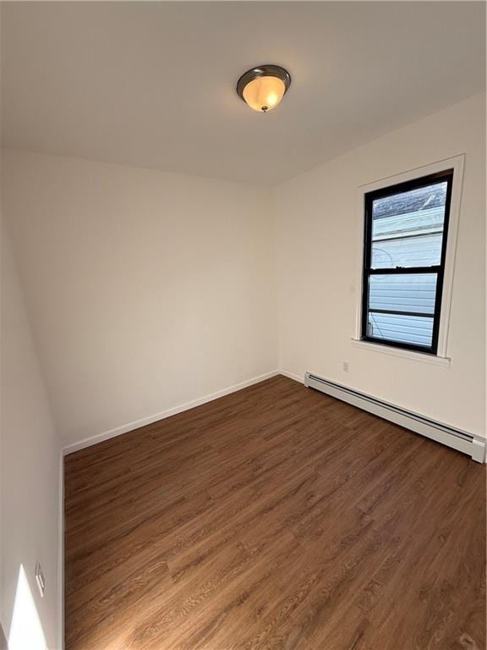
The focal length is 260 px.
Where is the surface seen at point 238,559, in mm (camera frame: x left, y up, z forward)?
(27, -1337, 1506)

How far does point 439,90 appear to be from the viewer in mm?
1703

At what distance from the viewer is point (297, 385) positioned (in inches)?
140

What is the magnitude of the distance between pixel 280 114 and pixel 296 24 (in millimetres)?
665

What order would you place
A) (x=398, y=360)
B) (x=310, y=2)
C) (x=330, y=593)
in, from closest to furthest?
(x=310, y=2) → (x=330, y=593) → (x=398, y=360)

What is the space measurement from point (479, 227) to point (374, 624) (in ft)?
8.03

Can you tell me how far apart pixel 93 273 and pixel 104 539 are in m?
2.03

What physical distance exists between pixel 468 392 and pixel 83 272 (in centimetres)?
341

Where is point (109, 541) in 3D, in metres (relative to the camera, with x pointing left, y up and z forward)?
(0.84, -1.36, 1.65)

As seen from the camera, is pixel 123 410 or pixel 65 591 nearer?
pixel 65 591

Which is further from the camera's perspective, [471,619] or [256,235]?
[256,235]

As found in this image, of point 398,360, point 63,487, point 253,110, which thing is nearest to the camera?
point 253,110

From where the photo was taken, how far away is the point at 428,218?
2242 millimetres

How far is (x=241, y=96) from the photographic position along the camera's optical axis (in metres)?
1.57

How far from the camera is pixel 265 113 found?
1811 millimetres

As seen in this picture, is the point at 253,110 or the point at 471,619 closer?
the point at 471,619

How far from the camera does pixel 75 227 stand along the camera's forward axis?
2.27 meters

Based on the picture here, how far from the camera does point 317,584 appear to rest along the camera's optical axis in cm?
136

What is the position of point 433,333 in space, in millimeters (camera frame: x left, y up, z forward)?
(-1668, -78, 2314)

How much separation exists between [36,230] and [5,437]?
1.75 meters

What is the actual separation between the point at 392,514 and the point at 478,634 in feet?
1.91

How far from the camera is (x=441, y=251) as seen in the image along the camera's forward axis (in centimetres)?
216

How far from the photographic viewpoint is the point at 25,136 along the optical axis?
185 centimetres
